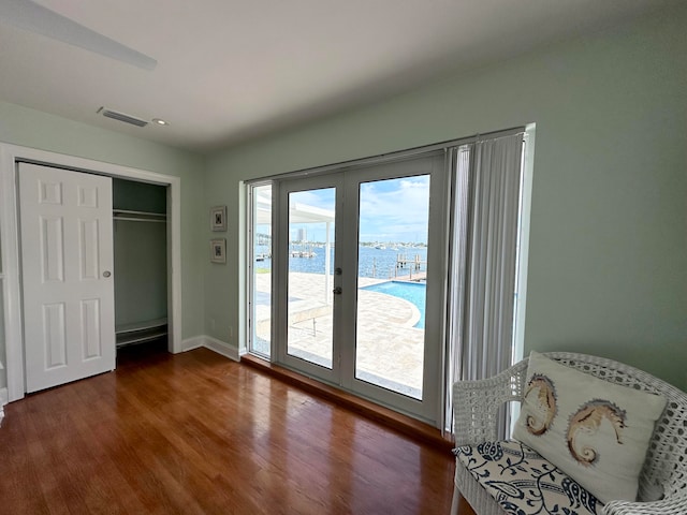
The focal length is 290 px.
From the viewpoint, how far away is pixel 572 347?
157 cm

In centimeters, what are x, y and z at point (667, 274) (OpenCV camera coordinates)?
(151, 8, 135)

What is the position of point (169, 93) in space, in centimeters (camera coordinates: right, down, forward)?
(-130, -122, 216)

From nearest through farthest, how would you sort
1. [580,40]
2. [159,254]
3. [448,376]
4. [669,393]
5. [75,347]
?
[669,393]
[580,40]
[448,376]
[75,347]
[159,254]

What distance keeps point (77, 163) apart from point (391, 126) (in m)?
2.93

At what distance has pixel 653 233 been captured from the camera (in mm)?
1371

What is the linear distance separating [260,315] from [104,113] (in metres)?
2.39

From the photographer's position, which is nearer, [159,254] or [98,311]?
[98,311]

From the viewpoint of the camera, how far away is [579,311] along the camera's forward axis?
1555mm

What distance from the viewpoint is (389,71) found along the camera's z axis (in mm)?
1838

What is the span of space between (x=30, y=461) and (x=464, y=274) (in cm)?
295

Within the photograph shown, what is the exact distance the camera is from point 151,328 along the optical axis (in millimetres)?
3908

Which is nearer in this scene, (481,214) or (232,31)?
(232,31)

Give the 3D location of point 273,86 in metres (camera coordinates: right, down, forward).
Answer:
(-0.50, -1.21, 2.05)

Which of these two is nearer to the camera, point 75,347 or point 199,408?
point 199,408

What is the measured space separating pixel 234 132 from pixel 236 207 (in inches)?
32.4

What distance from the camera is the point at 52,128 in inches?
102

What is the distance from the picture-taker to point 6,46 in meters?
1.64

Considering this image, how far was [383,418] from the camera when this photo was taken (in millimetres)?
2244

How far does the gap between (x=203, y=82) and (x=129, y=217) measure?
2.51 metres

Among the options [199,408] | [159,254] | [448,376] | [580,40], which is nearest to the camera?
[580,40]

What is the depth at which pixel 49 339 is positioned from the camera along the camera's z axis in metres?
2.69

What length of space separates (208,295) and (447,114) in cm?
338
